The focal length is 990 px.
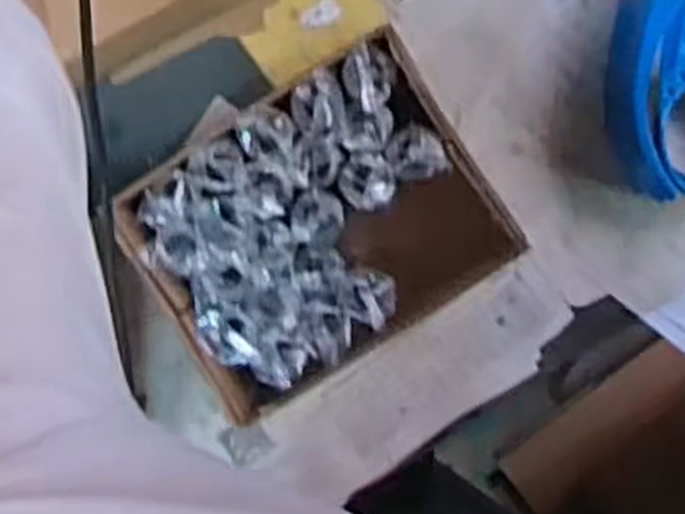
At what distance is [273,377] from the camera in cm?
53.4

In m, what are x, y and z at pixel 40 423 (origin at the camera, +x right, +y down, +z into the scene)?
(-0.072, 0.039, 0.241)

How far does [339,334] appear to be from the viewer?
20.96 inches

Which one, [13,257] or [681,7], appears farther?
[681,7]

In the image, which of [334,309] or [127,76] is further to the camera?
[127,76]

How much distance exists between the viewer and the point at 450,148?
51.5 cm

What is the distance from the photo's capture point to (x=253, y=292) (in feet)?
1.750

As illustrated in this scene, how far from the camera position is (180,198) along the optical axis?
529mm

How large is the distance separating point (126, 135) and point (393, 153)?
0.595 ft

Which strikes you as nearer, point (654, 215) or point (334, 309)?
point (334, 309)

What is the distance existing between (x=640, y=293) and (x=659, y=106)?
0.411ft

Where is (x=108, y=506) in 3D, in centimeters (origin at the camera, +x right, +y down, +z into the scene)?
(-5.2, 5.5, 22.6)

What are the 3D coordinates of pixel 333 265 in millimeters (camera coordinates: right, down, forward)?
(-5, 4, 531)

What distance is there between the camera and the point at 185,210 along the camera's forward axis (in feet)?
1.737

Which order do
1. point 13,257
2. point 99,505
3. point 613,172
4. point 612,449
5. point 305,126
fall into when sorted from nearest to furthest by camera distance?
point 99,505, point 13,257, point 305,126, point 613,172, point 612,449

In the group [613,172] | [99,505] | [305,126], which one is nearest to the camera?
[99,505]

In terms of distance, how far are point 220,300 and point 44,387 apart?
28.5 centimetres

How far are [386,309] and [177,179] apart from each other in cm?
13.0

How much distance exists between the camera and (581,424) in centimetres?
85.9

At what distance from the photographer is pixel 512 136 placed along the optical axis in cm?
59.5

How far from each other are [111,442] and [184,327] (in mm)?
271

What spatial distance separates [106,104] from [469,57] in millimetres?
224

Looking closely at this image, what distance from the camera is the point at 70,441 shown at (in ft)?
0.813
